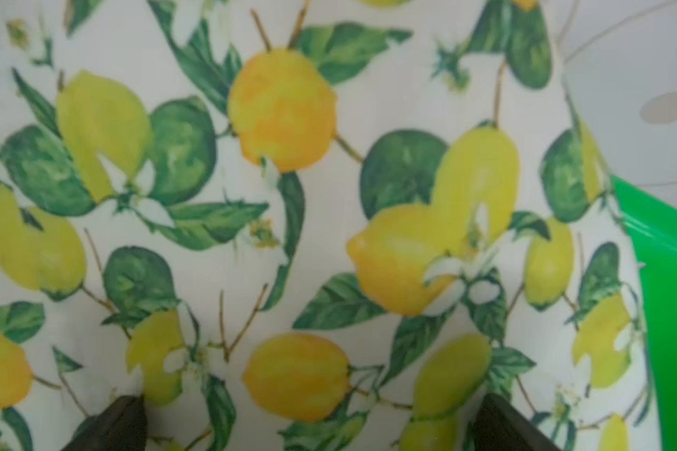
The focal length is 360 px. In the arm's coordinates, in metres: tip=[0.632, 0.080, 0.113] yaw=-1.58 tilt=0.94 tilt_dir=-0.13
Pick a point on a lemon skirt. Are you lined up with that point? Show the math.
Lemon skirt: at (281, 227)
Where the gripper would land if lowered straight down: (305, 421)
Error right in the picture ~ -0.010 m
Error up in the picture ~ 0.037 m
Picture right, in the arm's axes = (cos(yaw), sin(yaw)) = (cos(-1.58), sin(-1.58)) = (-0.009, -1.000)
Picture up, in the arm's axes = (-sin(yaw), cos(yaw)) = (1.000, -0.009)
Move = error right * picture right + error up * picture up = -0.010 * (-0.009, -1.000) + 0.037 * (1.000, -0.009) = (0.037, 0.010) m
Goal = tip + move = (0.632, 0.080) + (0.037, 0.010) = (0.669, 0.090) m
Distance to move = sqrt(0.037**2 + 0.010**2) = 0.038 m
Lined up (within 0.02 m)? 0.038 >= 0.02, so no
